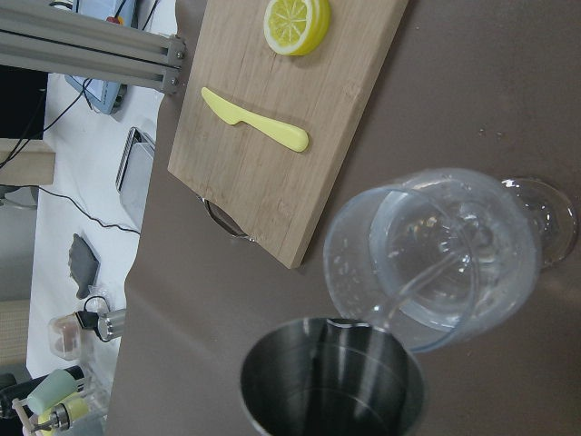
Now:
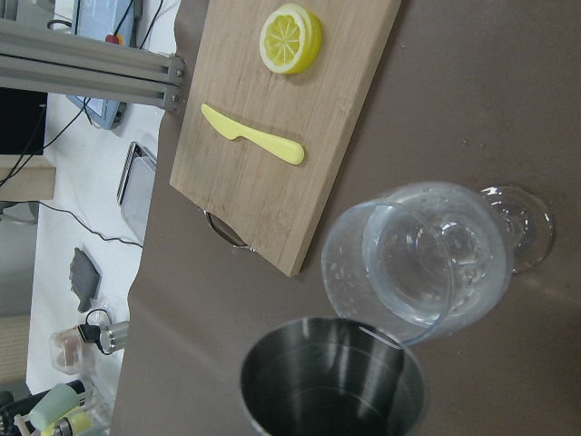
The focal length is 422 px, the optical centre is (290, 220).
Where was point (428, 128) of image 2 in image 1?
[441, 115]
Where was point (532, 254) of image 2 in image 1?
[551, 253]
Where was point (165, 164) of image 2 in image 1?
[164, 150]
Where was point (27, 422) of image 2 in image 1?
[25, 407]
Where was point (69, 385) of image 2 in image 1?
[67, 371]
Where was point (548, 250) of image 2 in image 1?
[569, 248]
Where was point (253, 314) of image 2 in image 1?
[252, 307]
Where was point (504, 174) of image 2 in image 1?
[524, 166]
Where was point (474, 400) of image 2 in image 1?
[482, 404]
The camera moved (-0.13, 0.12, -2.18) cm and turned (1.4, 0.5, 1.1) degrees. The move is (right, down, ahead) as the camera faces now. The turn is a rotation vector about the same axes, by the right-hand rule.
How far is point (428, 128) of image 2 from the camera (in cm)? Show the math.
Same point in image 1: (441, 115)
Lens distortion: small
With the camera's turn undone = (441, 115) rotated by (-1.4, -0.5, -1.1) degrees = (434, 123)
Disparity in x = 434 - 428 = 6 px, too small to triangulate
Depth ~ 37.1 cm
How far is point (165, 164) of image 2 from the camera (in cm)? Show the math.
Same point in image 1: (164, 150)
Lens distortion: small
With the camera's turn undone = (164, 150) rotated by (-1.4, -0.5, -1.1) degrees = (159, 163)
Disparity in x = 159 - 165 = -6 px, too small to triangulate
Depth ~ 60.4 cm
